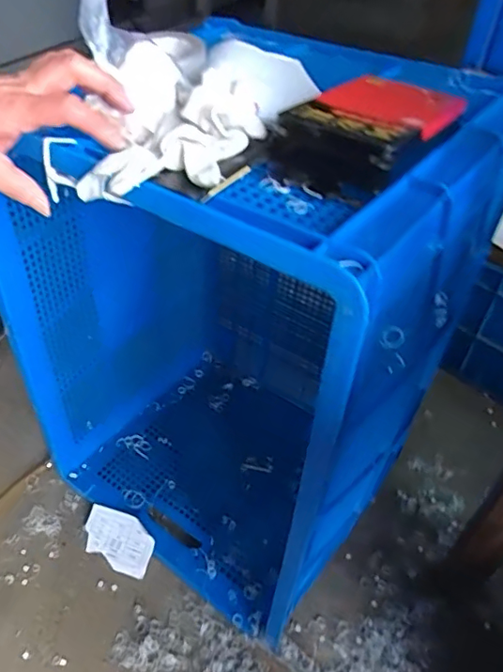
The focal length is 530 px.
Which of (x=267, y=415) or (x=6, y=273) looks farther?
(x=267, y=415)

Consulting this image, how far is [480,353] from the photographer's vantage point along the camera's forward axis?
52.43 inches

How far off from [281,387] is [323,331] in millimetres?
233

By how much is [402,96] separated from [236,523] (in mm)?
793

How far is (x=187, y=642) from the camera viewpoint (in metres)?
0.90

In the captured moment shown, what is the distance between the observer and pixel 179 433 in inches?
47.57

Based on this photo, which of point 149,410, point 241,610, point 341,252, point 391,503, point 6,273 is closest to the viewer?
point 341,252

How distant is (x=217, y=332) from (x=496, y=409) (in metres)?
0.68

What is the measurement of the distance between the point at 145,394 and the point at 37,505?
13.14 inches

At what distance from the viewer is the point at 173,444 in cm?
118.6

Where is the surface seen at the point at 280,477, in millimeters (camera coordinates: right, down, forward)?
(58, 302, 1135)

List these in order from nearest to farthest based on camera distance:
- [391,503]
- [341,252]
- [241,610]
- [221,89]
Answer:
[341,252] < [221,89] < [241,610] < [391,503]

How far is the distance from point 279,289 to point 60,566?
0.69m

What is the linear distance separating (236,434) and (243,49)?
30.87 inches

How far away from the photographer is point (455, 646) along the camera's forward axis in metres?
0.92

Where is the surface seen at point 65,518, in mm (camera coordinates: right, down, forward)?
(-383, 374, 1048)

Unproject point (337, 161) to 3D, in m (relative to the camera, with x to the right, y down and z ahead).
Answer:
(0.076, -0.157, 0.504)

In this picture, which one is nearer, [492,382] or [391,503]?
[391,503]

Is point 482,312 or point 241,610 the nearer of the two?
point 241,610

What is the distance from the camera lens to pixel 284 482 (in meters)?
1.12

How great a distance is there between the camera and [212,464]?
45.60 inches

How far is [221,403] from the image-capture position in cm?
128.0

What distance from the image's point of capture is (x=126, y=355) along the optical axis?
3.785ft
